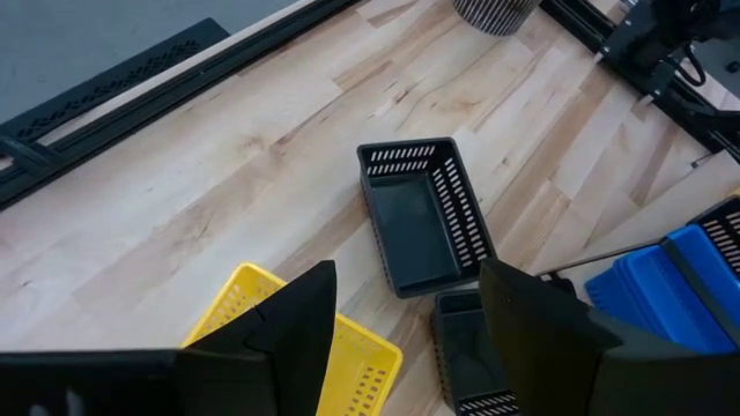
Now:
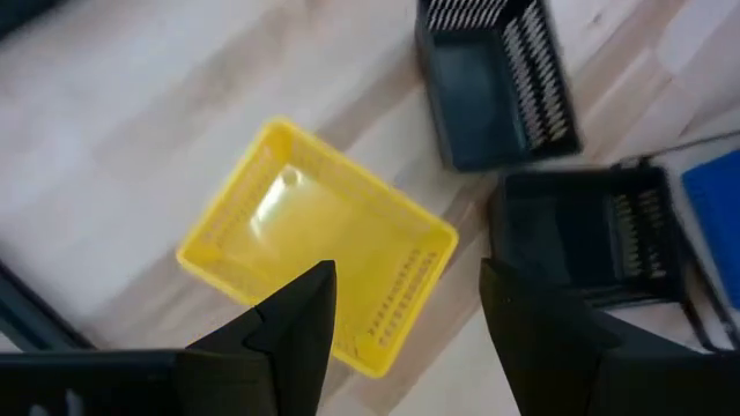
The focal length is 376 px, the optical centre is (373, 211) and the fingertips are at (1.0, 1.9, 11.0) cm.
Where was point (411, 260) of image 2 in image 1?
[365, 377]
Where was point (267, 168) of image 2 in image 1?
[236, 302]
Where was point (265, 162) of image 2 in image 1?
[234, 297]
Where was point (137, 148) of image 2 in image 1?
[118, 289]
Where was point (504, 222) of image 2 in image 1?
[442, 335]
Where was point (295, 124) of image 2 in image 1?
[260, 265]
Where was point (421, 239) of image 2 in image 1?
[371, 359]
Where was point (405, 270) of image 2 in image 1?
[360, 387]
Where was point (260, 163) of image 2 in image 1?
[230, 299]
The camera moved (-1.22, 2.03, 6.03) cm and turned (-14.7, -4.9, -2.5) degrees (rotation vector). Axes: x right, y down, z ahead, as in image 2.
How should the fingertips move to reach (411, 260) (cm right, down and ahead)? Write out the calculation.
Same point in image 1: (365, 377)
Lens distortion: small
Without the rotation = (365, 377) rotated by (14.7, 4.9, 2.5) degrees = (392, 272)
Shift in x = 392 - 411 = -19 px
Pixels from centre = 392 - 373 = 19 px
Depth = (focal length × move right - pixels from centre × move ahead) / shift = (376 × (-1.22) - 19 × 6.03) / (-19) = (-458.72 - 114.57) / (-19) = -573.29 / (-19) = 30.2 cm
Right of the camera = (x - centre x) × depth / focal length = (411 - 373) × 30.2 / 376 = 3.1 cm
Down from the camera = (y - centre y) × depth / focal length = (260 - 211) × 30.2 / 376 = 3.9 cm
Offset = (right, down, depth) - fingertips = (3.1, 3.9, 30.2) - (1.0, 1.9, 11.0) = (2.1, 2.0, 19.2) cm
Would the fingertips close on that exact spot? no
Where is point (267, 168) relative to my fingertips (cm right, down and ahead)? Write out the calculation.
Same point in image 1: (236, 302)
Lens distortion: small
Without the rotation = (236, 302) rotated by (14.7, 4.9, 2.5) degrees = (273, 198)
Shift in y = 198 - 168 = 30 px
Pixels from centre = 198 - 211 = -13 px
Depth = (focal length × move down - pixels from centre × move ahead) / shift = (376 × 2.03 - (-13) × 6.03) / 30 = (763.28 - (-78.39)) / 30 = 841.67 / 30 = 28.1 cm
Right of the camera = (x - centre x) × depth / focal length = (267 - 373) × 28.1 / 376 = -7.9 cm
Down from the camera = (y - centre y) × depth / focal length = (168 - 211) × 28.1 / 376 = -3.2 cm
Offset = (right, down, depth) - fingertips = (-7.9, -3.2, 28.1) - (1.0, 1.9, 11.0) = (-8.9, -5.1, 17.1) cm
Would the fingertips close on that exact spot? no
